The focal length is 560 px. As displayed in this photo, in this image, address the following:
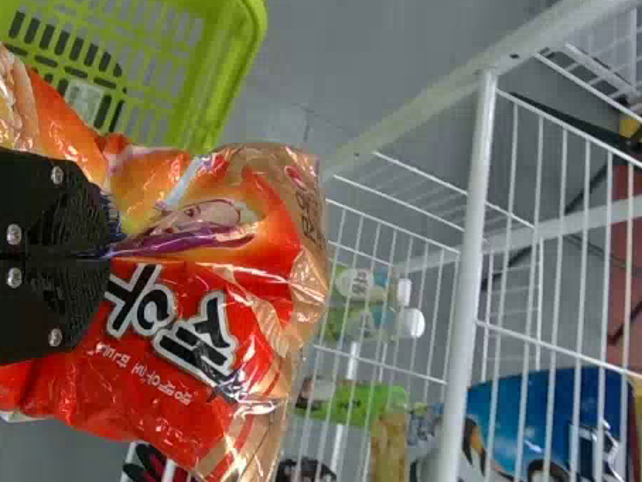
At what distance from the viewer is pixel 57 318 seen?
143mm

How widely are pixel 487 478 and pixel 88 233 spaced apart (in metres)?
0.418

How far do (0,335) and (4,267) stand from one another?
0.051 ft

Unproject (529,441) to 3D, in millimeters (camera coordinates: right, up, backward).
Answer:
(173, -167, -464)

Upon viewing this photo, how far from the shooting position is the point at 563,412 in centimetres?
45.9

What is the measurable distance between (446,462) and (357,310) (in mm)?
530

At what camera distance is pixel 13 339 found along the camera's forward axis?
0.414 feet

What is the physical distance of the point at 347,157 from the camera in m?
0.568

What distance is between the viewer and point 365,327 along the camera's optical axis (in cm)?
82.8

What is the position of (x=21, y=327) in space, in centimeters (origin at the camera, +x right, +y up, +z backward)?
(-7.1, -2.1, -12.9)

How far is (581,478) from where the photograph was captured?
0.433m

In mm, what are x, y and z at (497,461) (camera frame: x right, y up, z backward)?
(149, -188, -474)

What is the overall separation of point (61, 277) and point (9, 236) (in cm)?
2.5

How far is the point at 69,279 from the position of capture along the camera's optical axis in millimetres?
151

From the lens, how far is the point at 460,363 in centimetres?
31.8

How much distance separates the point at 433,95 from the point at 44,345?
1.234ft

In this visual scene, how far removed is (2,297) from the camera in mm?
123
